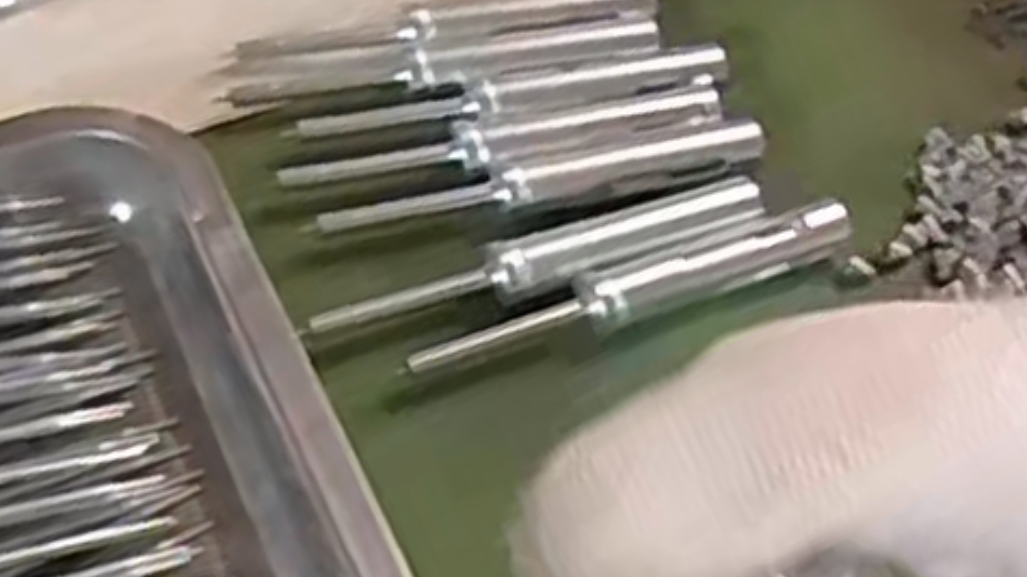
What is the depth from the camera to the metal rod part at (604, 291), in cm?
42.2
